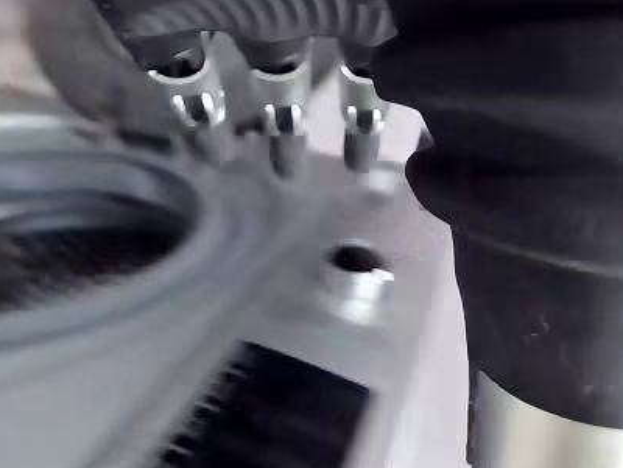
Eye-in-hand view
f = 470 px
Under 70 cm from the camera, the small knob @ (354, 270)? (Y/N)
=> Y
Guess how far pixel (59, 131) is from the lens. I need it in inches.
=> Its depth is about 23 in.
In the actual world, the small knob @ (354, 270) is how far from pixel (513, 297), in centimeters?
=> About 26 cm, straight-line.
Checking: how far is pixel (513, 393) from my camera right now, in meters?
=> Estimated at 0.07 m.
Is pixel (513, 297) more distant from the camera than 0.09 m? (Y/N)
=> N
